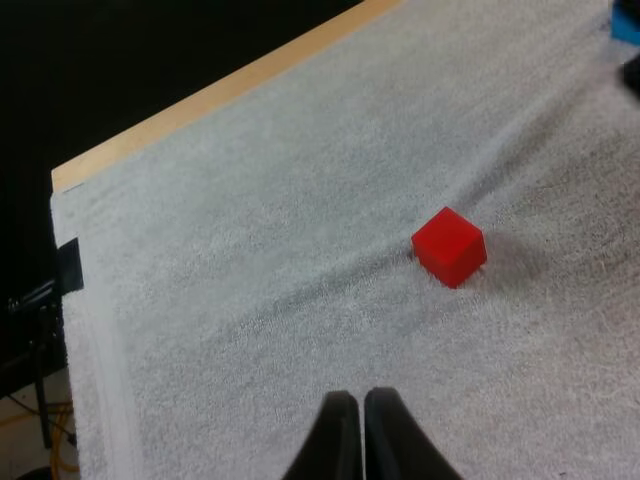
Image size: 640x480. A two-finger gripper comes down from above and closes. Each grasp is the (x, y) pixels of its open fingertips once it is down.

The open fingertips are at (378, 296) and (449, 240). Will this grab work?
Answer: No

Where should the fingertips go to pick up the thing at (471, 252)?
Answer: [[404, 251], [502, 259]]

